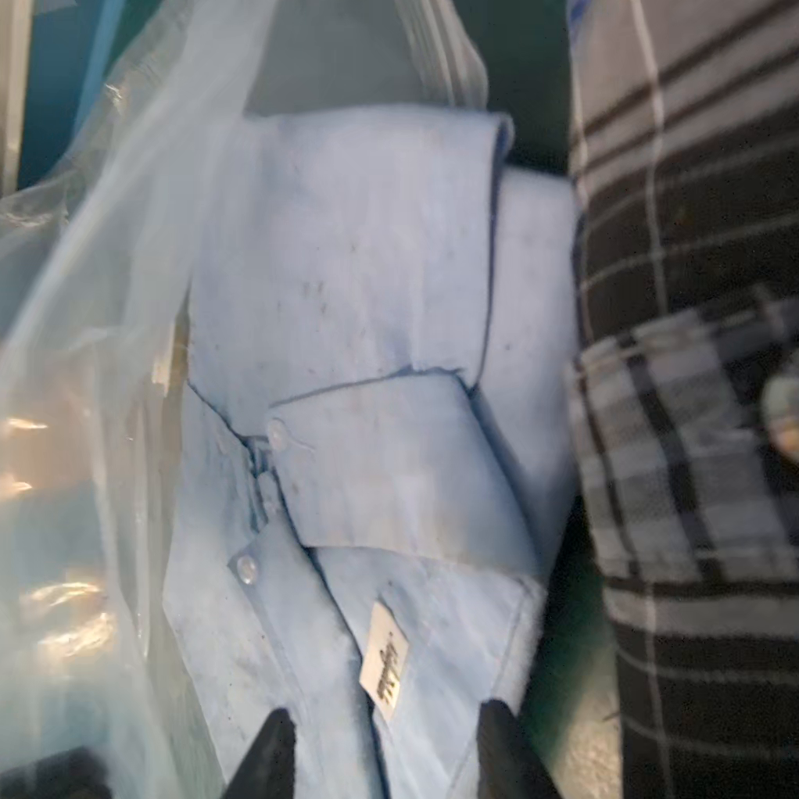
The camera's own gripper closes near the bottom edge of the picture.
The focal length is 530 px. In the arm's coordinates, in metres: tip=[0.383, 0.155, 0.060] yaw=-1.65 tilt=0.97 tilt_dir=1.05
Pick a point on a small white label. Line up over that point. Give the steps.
Small white label: pixel (387, 653)
Where the gripper would land: (560, 672)
Offset right in the picture ~ -0.045 m
Offset up in the picture ~ -0.008 m (measured parallel to the ground, though from here the point appears above the landing spot)
Picture right, in the arm's axes = (cos(yaw), sin(yaw)) = (cos(-1.65), sin(-1.65)) = (-0.079, -0.997)
Picture up, in the arm's axes = (-sin(yaw), cos(yaw)) = (0.997, -0.079)
Move = offset right * picture right + offset up * picture up = -0.045 * (-0.079, -0.997) + (-0.008) * (0.997, -0.079) = (-0.004, 0.045) m
New position = tip + move = (0.383, 0.155) + (-0.004, 0.045) = (0.379, 0.200) m
Distance to move = sqrt((-0.004)**2 + 0.045**2) = 0.045 m
Lined up already (within 0.02 m)? 0.045 >= 0.02, so no
